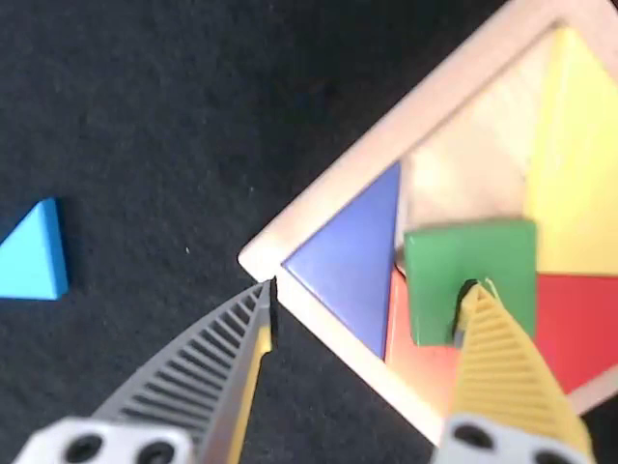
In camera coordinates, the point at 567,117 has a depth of 11.8 centimeters.
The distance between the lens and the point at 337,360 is 15.6 centimeters.
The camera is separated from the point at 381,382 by 14.8 centimeters.
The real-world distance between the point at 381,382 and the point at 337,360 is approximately 1.7 centimeters.
